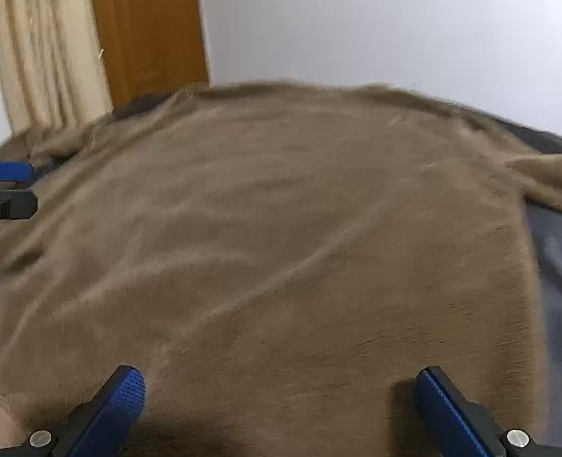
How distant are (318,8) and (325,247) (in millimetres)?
1796

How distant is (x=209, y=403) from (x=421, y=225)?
0.151m

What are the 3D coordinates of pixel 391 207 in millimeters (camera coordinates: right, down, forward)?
(71, -15, 204)

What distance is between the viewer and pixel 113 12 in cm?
111.7

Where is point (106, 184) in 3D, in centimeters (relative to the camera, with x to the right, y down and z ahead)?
(-16.5, -4.6, 28.3)

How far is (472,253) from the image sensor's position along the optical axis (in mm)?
163

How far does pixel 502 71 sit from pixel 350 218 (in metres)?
1.755

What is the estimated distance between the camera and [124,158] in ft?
1.099

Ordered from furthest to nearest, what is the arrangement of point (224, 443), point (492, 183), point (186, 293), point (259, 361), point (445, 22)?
point (445, 22) > point (492, 183) > point (186, 293) > point (259, 361) > point (224, 443)

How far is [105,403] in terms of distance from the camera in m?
0.077

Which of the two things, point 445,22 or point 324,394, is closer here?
point 324,394

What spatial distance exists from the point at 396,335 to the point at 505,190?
18.9cm

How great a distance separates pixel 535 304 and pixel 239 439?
15.1cm

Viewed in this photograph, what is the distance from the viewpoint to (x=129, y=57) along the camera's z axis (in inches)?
51.33

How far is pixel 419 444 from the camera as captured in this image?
0.287 feet

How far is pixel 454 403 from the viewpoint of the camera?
7.7cm

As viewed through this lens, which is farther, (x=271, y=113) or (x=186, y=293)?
(x=271, y=113)

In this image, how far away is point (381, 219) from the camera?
193 mm

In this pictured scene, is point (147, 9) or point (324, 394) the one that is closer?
point (324, 394)

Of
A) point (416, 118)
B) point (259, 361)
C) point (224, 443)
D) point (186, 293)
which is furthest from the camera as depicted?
point (416, 118)

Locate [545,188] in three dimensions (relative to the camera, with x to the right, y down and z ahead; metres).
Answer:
(0.246, -0.046, 0.236)

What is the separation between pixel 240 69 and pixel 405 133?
1794mm

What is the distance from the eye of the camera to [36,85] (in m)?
0.818
